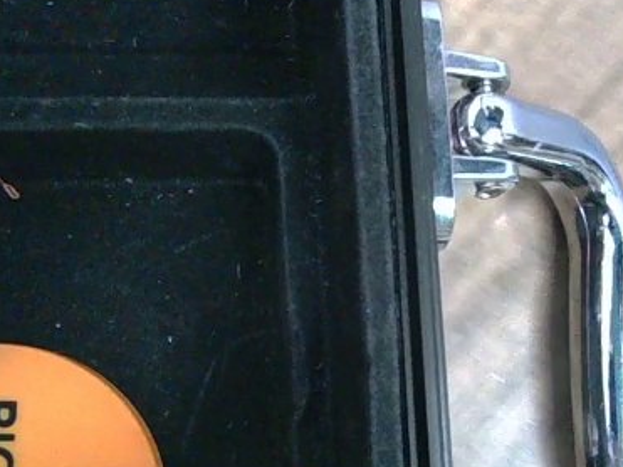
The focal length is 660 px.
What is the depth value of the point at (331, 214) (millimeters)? about 83 mm
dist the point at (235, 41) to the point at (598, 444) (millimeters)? about 87 mm
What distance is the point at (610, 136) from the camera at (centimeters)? about 11.8 cm
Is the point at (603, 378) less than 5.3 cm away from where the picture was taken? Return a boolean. false
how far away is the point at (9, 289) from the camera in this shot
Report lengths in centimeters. about 10.1 cm
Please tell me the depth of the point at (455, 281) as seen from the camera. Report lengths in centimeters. about 11.1 cm
